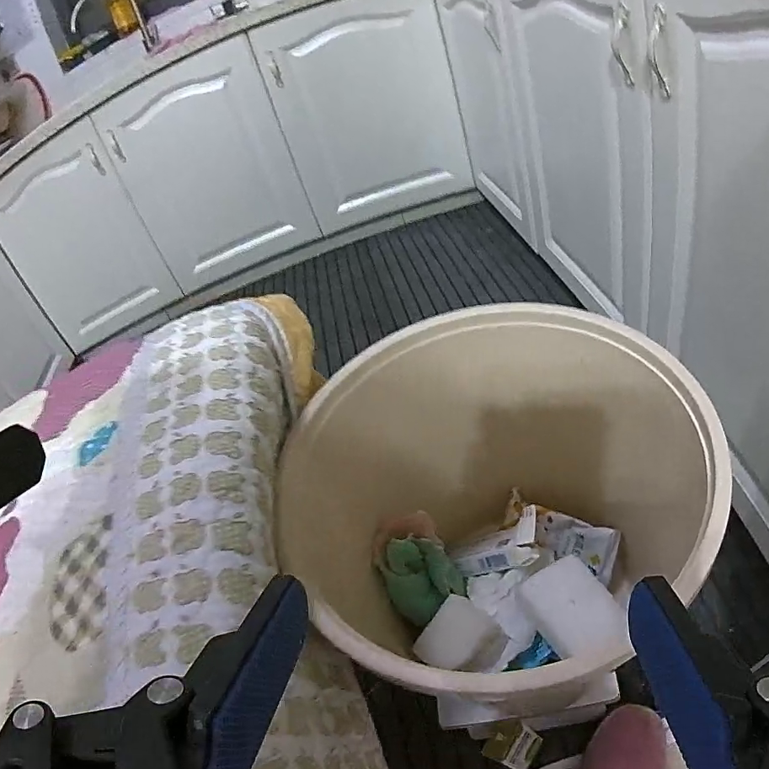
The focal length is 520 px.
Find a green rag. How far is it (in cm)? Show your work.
Pixel: (420, 575)
Edges: (389, 596), (448, 556)
Apparent span = sqrt((448 - 389)^2 + (596 - 556)^2) = 71 px
True span ≈ 5.9 cm
Distance = focal length * true span / apparent span = 520 * 5.9 / 71 = 43.2 cm
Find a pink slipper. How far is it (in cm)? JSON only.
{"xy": [626, 755], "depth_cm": 48.7}
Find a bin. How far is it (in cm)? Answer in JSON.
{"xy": [472, 404], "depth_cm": 41.3}
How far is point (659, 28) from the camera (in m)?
0.36
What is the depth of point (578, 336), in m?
0.35
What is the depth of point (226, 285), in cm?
138.0
